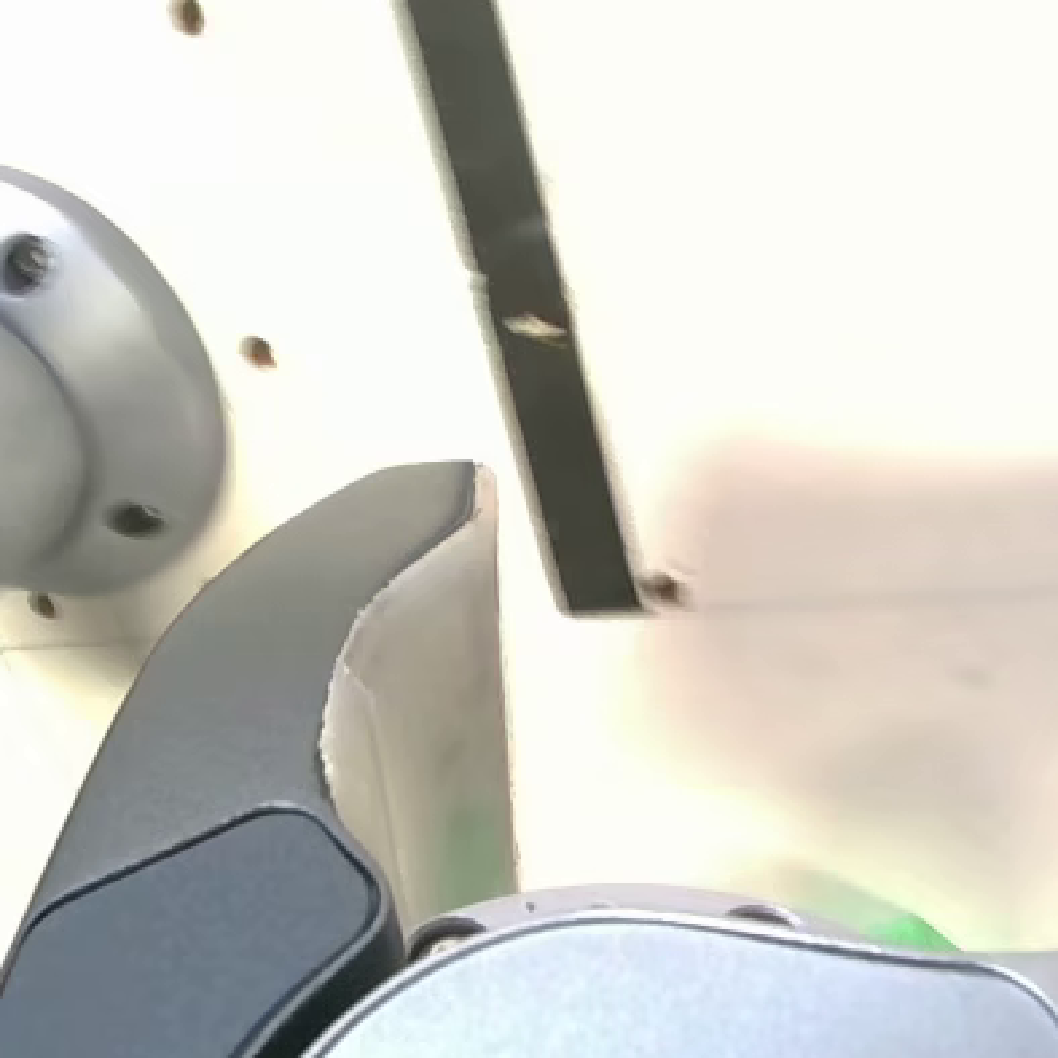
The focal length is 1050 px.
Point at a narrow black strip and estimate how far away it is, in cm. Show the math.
Pixel: (508, 221)
Edges: (481, 274), (554, 256)
Span in pixels = √((554 − 481)² + (274 − 256)²) = 75 px
Real span ≈ 1.5 cm
Depth = focal length × real span / span in pixels = 1050 × 1.5 / 75 = 21.0 cm
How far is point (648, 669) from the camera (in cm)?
24.6
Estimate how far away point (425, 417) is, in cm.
22.8
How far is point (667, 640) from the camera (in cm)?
24.0
